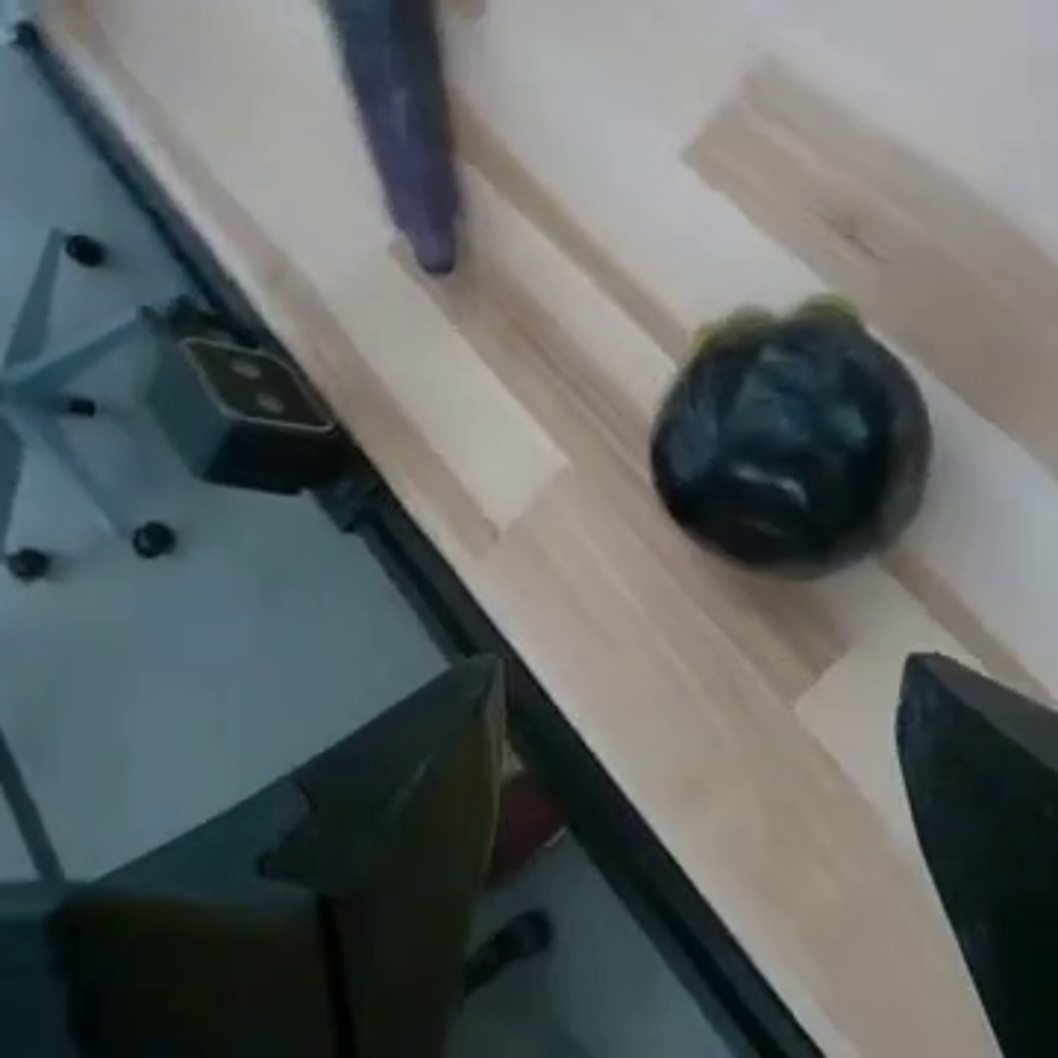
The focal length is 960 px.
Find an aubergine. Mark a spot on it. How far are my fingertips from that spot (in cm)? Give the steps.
Where the fingertips would meet: at (713, 693), depth ~ 10.9 cm
Aubergine: at (392, 54), depth ~ 30.9 cm
Forward = object depth - fingertip depth = 30.9 - 10.9 = 20.0 cm
Right of the fingertips ~ -8.5 cm
Down from the fingertips ~ -17.3 cm
Total distance = sqrt(forward**2 + right**2 + down**2) = sqrt(20.0**2 + (-8.5)**2 + (-17.3)**2) = 27.8 cm
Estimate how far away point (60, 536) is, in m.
2.065
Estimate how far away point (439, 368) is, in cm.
32.5
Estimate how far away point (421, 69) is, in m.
0.316
